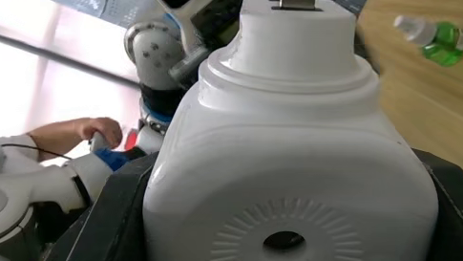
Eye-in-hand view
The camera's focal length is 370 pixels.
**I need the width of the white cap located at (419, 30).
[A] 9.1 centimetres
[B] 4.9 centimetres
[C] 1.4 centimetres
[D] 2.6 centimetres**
[D]

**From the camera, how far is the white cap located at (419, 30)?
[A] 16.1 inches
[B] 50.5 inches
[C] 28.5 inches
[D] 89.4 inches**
[A]

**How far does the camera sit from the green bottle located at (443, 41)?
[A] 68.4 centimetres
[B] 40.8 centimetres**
[B]

